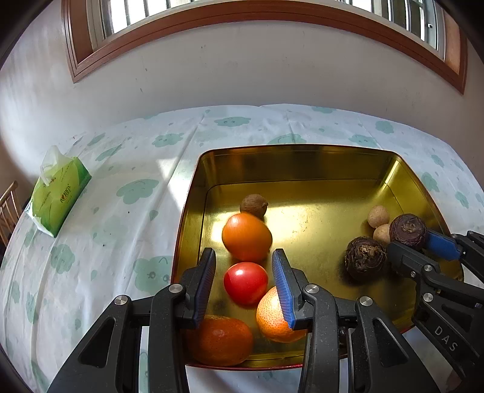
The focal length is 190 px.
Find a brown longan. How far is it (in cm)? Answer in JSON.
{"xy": [253, 205], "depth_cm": 16.5}
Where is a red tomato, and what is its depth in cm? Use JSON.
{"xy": [246, 282], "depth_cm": 11.6}
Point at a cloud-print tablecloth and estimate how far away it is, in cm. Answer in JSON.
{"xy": [114, 217], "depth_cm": 19.5}
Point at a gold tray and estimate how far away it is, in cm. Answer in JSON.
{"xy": [296, 164], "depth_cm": 19.2}
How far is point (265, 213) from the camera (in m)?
0.18
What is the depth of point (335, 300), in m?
0.07
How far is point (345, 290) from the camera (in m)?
0.13
